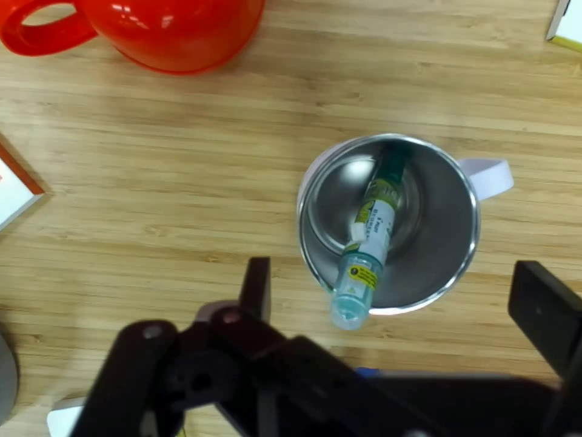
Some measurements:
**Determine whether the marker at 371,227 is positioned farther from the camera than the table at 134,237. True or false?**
False

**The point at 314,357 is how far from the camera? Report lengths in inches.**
3.6

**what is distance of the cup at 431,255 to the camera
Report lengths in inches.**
9.7

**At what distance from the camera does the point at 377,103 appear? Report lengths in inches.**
11.7

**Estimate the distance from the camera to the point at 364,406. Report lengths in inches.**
3.0

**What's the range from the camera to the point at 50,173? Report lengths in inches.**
12.2

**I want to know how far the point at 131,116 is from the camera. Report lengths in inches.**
11.9

